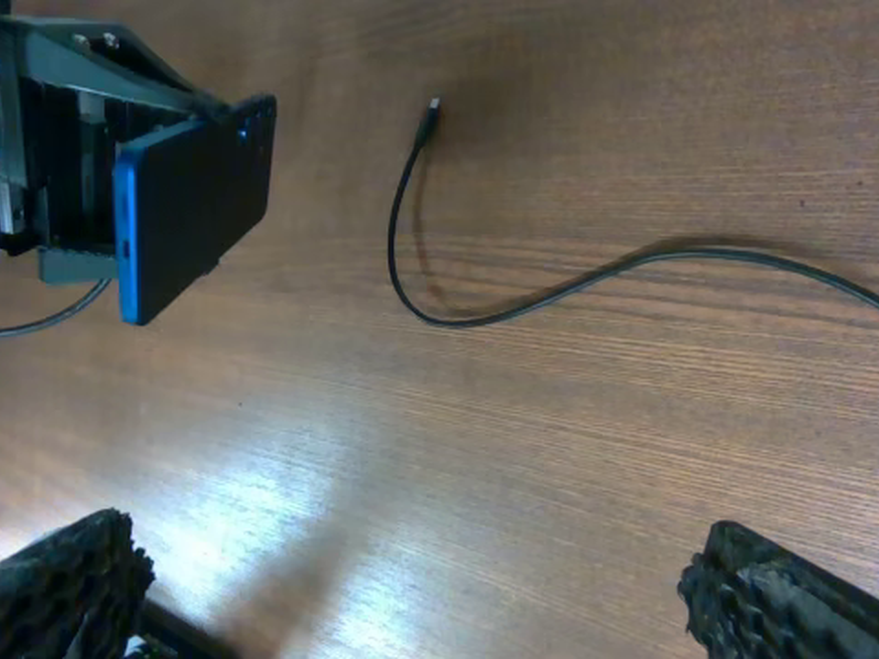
For pointing at the phone, the required shift in the wrist image is up.
Ignoring sideways offset, the phone is ahead of the fingertips along the tool axis by 0.186m.
To grasp the phone, the jaws have to slide left.
